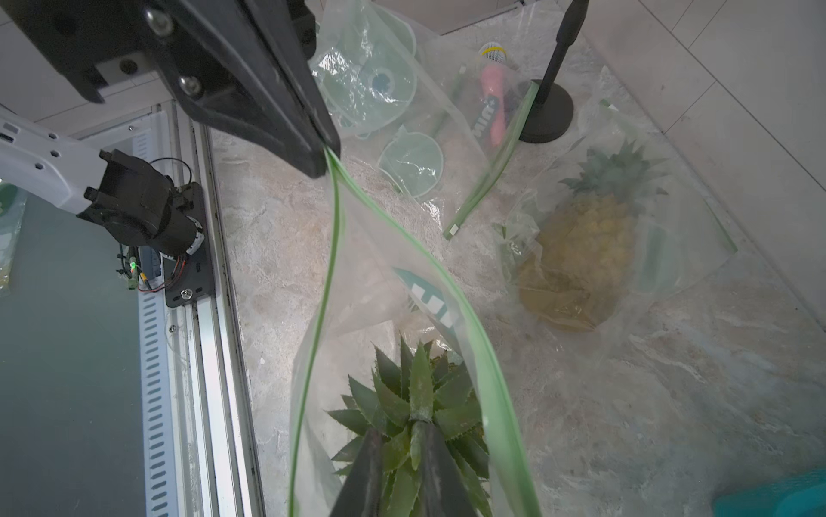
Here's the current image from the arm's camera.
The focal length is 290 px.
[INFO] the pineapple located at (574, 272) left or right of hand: right
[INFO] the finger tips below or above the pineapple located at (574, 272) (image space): below
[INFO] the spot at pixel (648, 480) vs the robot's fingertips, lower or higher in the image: lower
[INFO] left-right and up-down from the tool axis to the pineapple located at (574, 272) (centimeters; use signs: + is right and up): [17.8, -4.3]
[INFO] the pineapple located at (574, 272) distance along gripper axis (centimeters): 20.6
